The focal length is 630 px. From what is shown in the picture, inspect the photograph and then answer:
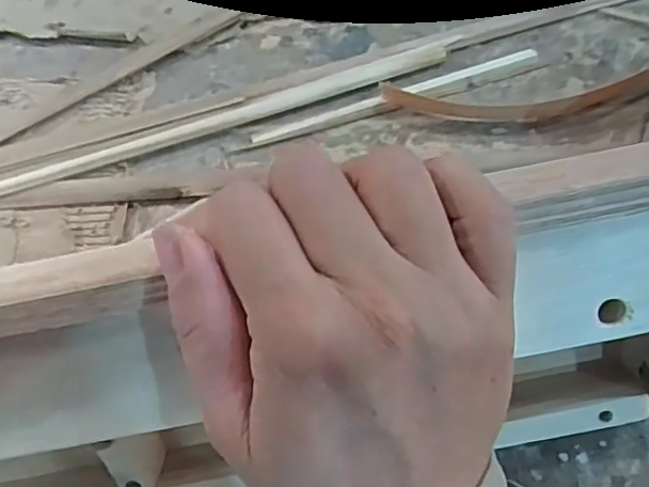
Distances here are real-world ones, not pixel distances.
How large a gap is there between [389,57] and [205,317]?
499 mm

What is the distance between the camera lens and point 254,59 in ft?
2.077

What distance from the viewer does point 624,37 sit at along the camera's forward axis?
58.9 cm

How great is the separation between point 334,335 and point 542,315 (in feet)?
0.250

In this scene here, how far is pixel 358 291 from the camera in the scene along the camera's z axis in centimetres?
15.1

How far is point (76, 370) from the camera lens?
188 mm

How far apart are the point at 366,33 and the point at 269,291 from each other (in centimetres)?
52.9

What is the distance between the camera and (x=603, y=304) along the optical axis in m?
0.184

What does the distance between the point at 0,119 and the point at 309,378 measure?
1.915 ft

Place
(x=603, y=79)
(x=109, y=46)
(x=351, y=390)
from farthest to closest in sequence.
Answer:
(x=109, y=46) > (x=603, y=79) > (x=351, y=390)

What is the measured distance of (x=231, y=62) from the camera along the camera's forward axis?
635mm

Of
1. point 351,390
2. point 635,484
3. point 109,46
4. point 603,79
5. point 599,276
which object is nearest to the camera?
point 351,390

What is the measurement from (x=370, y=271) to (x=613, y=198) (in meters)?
0.074

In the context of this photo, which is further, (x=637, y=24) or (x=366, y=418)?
(x=637, y=24)

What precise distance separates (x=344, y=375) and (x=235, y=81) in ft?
1.707

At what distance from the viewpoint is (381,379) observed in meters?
0.150

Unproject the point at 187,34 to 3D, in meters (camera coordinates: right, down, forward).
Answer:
(-0.141, -0.215, 0.653)

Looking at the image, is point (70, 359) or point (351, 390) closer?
point (351, 390)

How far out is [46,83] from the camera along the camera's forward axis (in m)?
0.643

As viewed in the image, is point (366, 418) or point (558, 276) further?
point (558, 276)

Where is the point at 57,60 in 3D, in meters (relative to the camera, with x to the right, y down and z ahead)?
(-0.275, -0.188, 0.658)

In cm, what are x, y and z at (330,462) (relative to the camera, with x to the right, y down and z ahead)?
(0.2, 5.4, 15.5)

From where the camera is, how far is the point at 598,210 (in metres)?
0.173
